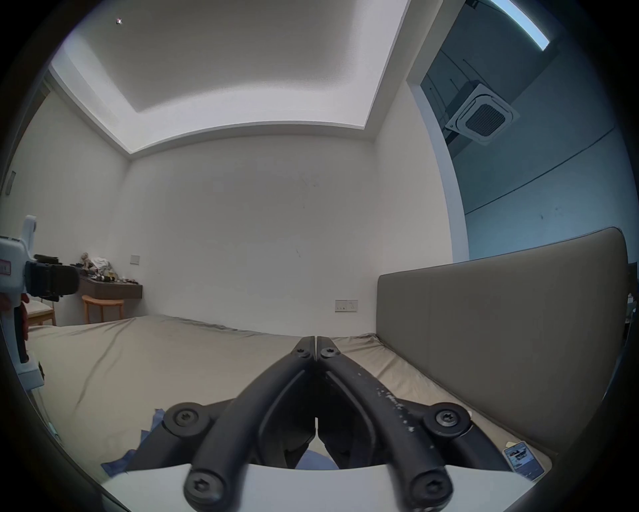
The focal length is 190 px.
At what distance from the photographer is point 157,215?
1450 millimetres

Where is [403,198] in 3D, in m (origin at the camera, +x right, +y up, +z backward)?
(0.560, 0.388, -1.144)

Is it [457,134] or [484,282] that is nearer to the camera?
[484,282]

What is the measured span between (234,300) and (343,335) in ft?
3.016

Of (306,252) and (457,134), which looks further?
(457,134)

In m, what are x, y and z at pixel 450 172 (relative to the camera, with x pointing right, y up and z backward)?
(0.656, 0.424, -0.743)

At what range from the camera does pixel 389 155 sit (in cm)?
134.4

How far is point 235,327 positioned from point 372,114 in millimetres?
2173

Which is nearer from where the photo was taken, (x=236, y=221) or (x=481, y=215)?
(x=236, y=221)

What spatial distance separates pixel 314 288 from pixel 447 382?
3.645 feet

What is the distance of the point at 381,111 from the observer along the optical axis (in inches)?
50.80

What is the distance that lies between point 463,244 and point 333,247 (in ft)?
3.207

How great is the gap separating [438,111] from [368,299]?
3949 millimetres

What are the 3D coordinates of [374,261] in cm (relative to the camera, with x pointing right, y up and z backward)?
(45.1, -3.8, -150.7)

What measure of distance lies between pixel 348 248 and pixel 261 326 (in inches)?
36.98

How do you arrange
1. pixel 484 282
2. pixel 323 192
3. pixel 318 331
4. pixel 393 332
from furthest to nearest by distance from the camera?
pixel 323 192
pixel 318 331
pixel 393 332
pixel 484 282

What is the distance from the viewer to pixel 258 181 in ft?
5.102

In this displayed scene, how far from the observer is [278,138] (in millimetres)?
1636

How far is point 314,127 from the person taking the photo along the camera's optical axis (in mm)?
1558

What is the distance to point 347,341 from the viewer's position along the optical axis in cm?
129.1

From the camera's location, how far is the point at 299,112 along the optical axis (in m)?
1.587

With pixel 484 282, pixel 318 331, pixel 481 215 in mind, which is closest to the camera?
pixel 484 282

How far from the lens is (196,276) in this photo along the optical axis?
1.403m
